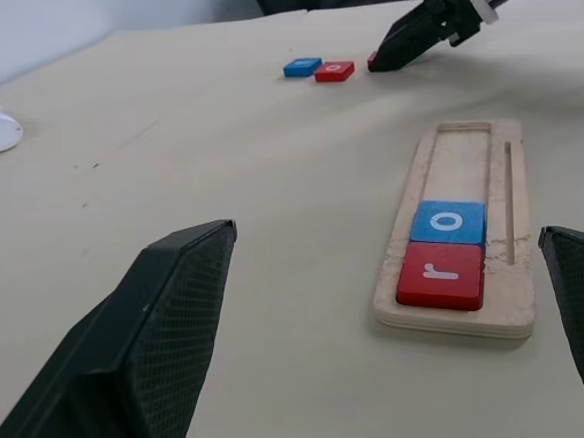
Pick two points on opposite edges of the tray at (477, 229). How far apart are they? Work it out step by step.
Physical size: about 6.0 cm
Edges: (392, 229), (526, 229)
Size in pixels = 526 - 392 = 134 px
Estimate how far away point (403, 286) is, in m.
0.175
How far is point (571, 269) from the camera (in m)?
0.090
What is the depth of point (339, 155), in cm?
29.9
